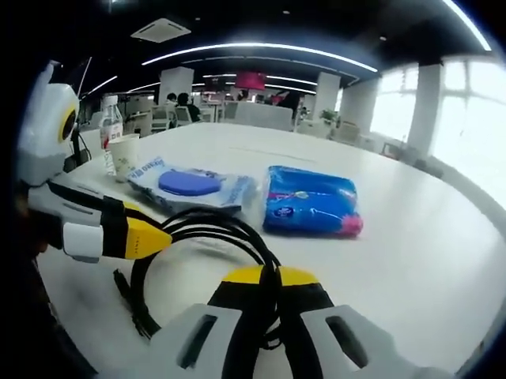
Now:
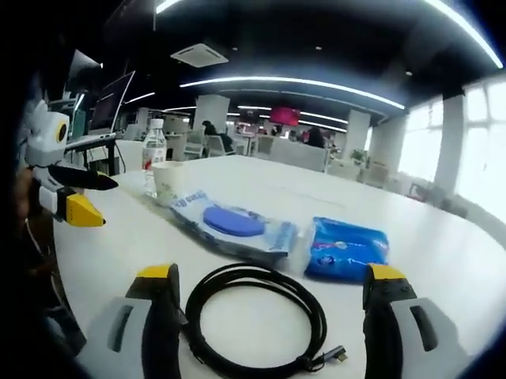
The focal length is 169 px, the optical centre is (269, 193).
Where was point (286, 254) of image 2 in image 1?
[240, 208]
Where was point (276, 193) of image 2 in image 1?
[238, 152]
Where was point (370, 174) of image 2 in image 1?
[341, 133]
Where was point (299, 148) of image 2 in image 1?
[265, 109]
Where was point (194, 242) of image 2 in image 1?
[151, 210]
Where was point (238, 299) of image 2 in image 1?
[192, 262]
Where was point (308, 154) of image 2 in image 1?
[275, 114]
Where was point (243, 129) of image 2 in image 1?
[208, 97]
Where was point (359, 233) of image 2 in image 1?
[322, 181]
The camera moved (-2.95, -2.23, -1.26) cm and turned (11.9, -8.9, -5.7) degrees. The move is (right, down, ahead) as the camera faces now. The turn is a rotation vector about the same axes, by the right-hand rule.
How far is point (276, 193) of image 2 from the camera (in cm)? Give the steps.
In image 1: (238, 152)
Lens distortion: small
With the camera's turn undone = (238, 152) rotated by (-11.9, 8.9, 5.7) degrees = (267, 187)
Parallax in x = 267 - 276 = -9 px, too small to triangulate
Estimated depth ≈ 50.4 cm
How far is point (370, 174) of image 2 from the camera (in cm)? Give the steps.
In image 1: (341, 133)
Lens distortion: too large to triangulate
Estimated depth ≈ 274.1 cm
